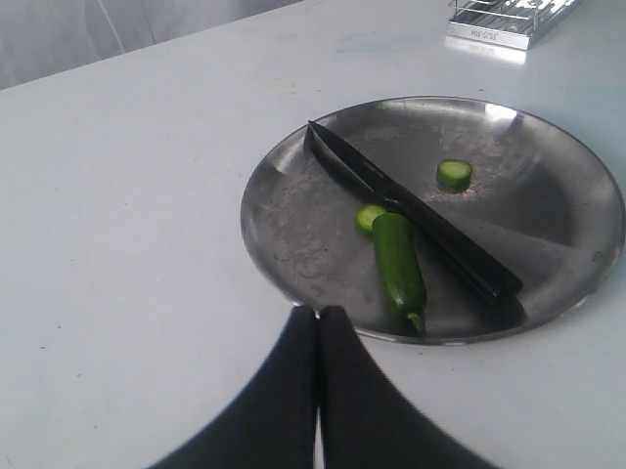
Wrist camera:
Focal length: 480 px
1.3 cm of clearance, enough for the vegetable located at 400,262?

nope

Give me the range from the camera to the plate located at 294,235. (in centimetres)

32.8 cm

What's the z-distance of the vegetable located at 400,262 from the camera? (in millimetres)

280 mm

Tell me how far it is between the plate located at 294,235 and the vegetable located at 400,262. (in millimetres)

81 mm

